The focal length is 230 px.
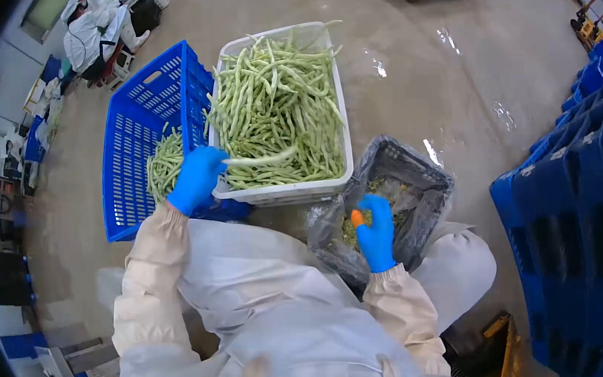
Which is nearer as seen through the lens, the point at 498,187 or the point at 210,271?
the point at 210,271

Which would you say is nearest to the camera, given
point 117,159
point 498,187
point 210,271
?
point 210,271

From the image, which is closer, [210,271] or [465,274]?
[465,274]

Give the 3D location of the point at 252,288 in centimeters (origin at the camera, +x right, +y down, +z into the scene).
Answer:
(-10.6, 20.9, 44.3)

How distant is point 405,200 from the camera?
738mm

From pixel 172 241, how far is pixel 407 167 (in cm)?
64.8

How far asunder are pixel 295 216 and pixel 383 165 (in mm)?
354

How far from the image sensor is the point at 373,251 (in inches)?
14.62

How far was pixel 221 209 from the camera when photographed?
680 millimetres

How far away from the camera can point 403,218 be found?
28.80 inches

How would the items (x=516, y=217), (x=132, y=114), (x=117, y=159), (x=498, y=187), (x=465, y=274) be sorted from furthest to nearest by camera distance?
(x=132, y=114) > (x=117, y=159) > (x=498, y=187) > (x=516, y=217) > (x=465, y=274)

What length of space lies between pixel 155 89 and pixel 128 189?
1.388 ft

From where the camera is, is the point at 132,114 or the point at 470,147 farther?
the point at 132,114

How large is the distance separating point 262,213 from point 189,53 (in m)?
0.650

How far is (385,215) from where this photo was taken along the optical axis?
0.397 metres

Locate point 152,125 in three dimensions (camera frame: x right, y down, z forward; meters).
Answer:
(-0.729, -0.308, 0.920)

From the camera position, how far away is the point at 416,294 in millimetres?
321

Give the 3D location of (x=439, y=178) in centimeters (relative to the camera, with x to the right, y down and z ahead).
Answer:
(38.6, -3.0, 56.3)

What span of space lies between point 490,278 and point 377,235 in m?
0.246

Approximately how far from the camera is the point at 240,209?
0.754 m

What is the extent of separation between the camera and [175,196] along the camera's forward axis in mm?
333

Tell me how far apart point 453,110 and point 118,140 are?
1360 mm

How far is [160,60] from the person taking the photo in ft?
2.115
